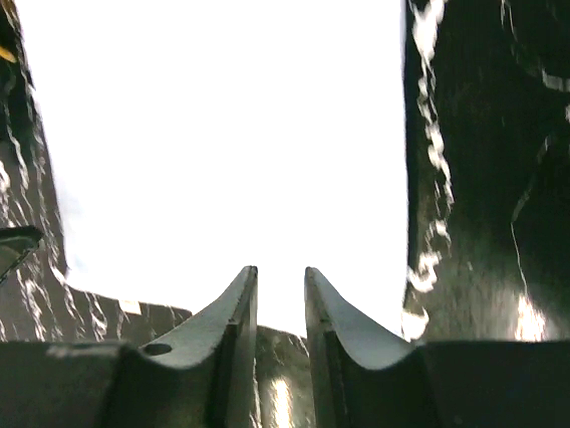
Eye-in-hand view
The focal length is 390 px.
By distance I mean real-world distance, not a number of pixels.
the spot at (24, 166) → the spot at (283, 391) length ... 14.3 in
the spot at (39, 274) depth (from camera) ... 18.2 in
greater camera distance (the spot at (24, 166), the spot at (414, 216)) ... the spot at (24, 166)
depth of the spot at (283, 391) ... 11.4 in
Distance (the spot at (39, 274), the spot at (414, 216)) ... 17.6 in
